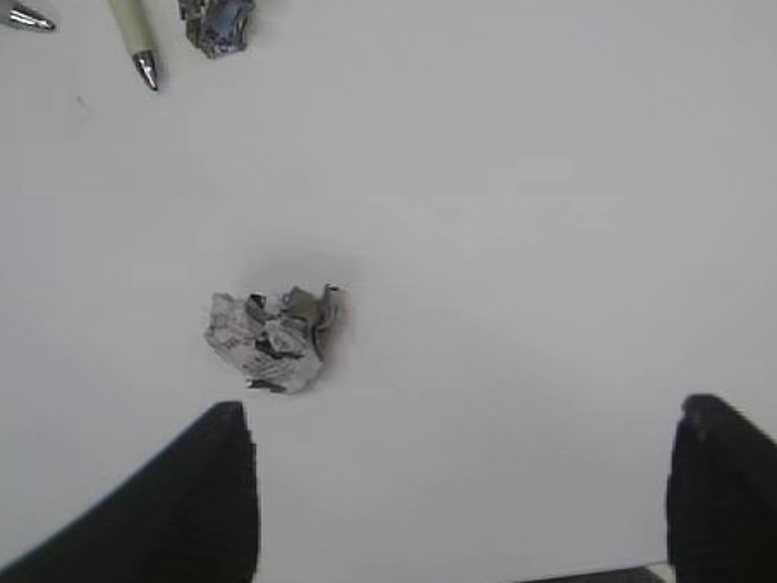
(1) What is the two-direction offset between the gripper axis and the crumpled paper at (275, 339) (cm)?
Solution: left by 6.5, down by 9.0
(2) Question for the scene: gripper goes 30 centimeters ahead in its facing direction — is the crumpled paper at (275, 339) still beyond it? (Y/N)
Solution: N
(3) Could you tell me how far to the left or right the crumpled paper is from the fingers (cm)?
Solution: left by 6.5
